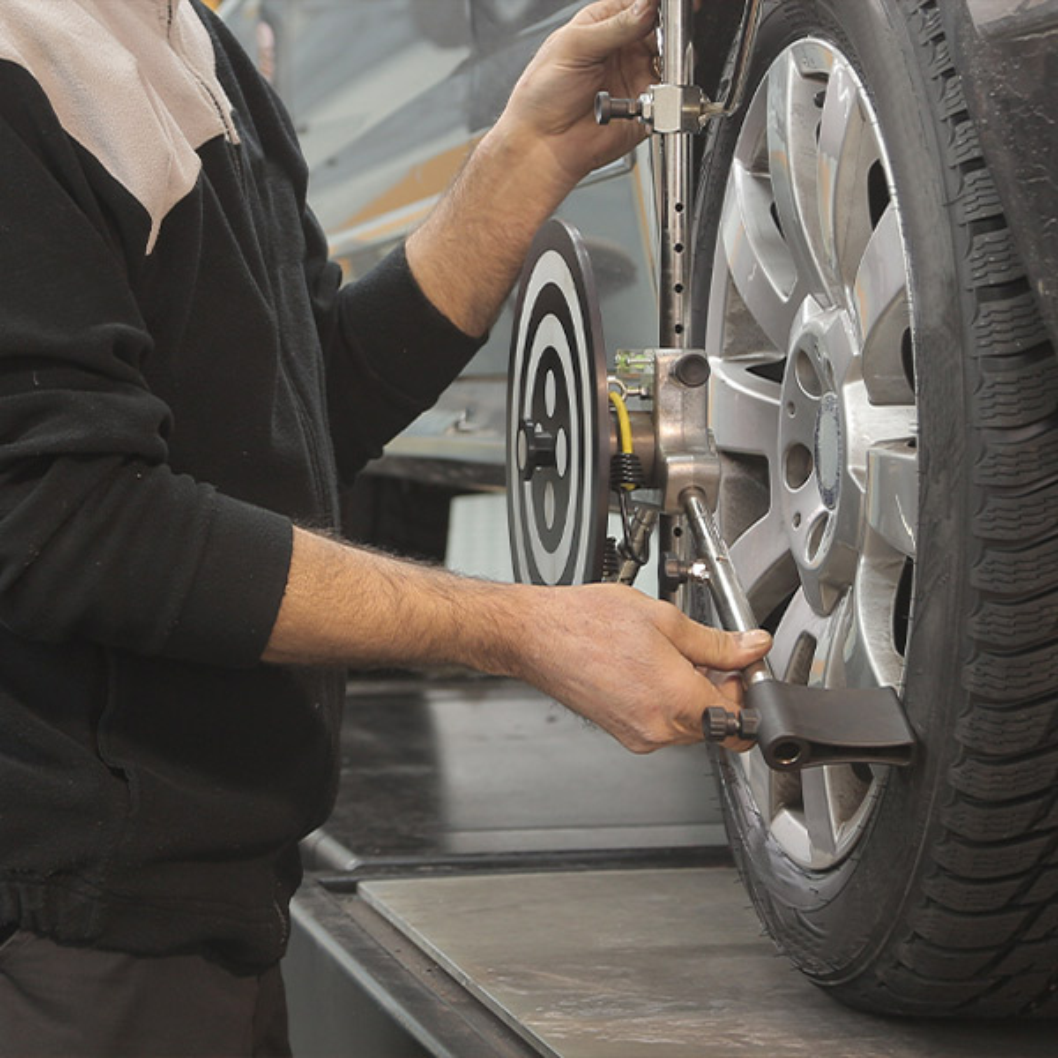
<question>Please estimate the real-world length of the black and white target disc, taking its longest visible dimension. Use feet.</question>
<answer>0.6 ft.</answer>
<question>What depth does the camera see the black and white target disc at, in feet?</question>
<answer>4.6 ft.</answer>
<question>Okay, and how long is the wheel center cap, in feet?</question>
<answer>0.2 ft.</answer>
<question>The length of the wheel spoke near [797, 171] is what, in feet?</question>
<answer>0.5 ft.</answer>
